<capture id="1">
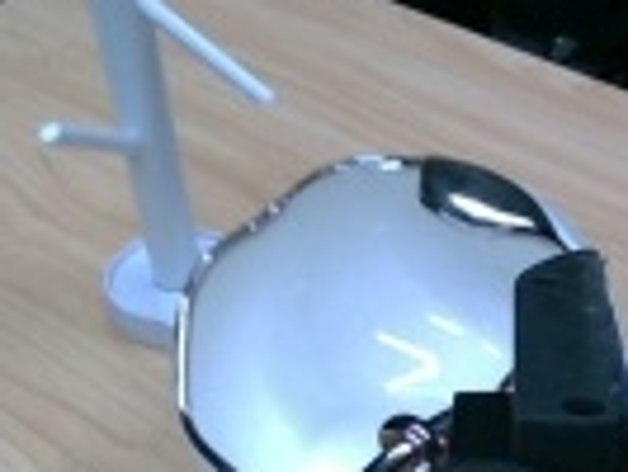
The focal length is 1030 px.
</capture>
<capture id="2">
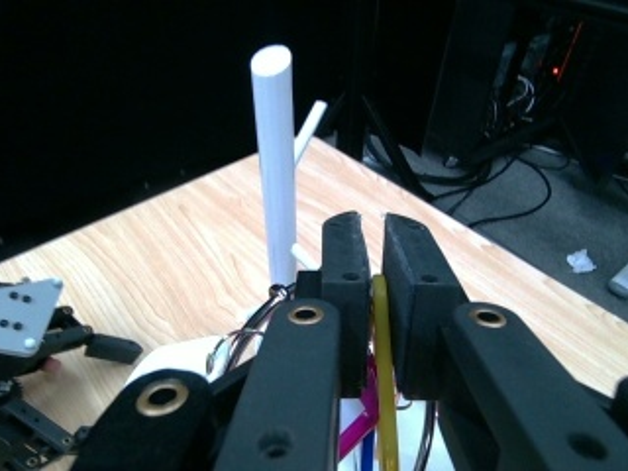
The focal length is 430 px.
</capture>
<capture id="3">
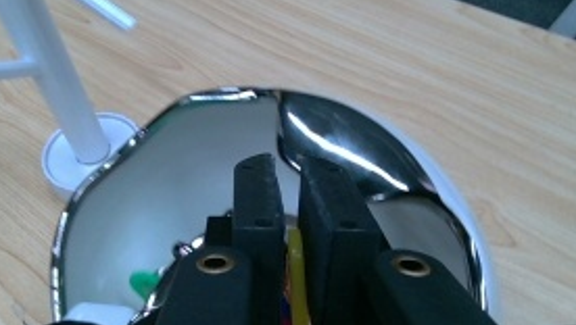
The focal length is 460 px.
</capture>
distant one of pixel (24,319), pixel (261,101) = pixel (24,319)
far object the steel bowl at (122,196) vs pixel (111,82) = pixel (111,82)
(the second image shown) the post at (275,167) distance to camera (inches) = 9.2
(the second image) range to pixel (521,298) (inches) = 16.3
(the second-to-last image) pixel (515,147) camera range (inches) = 70.0
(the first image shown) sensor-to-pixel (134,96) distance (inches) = 15.2
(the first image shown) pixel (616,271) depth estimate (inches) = 17.3
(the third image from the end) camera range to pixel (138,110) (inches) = 15.3
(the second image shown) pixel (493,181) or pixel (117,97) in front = pixel (117,97)
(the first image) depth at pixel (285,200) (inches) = 13.6
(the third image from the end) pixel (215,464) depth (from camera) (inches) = 11.4
